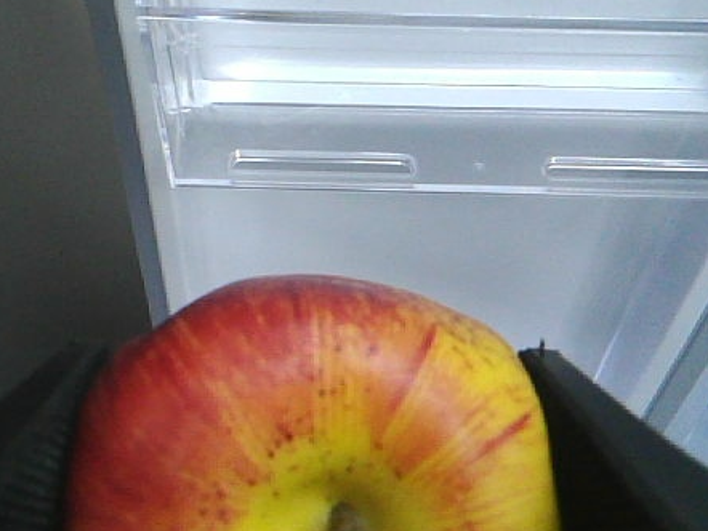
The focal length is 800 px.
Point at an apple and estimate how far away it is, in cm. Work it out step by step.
Pixel: (316, 445)
Endpoints: (74, 444), (547, 444)
Span in the image = 547 − 74 = 473 px
Real span ≈ 5.7 cm
Depth = focal length × real span ÷ span in the image = 800 × 5.7 ÷ 473 = 9.6 cm
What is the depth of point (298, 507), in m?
0.095
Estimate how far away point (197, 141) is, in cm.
35.5
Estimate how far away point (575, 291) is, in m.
0.559
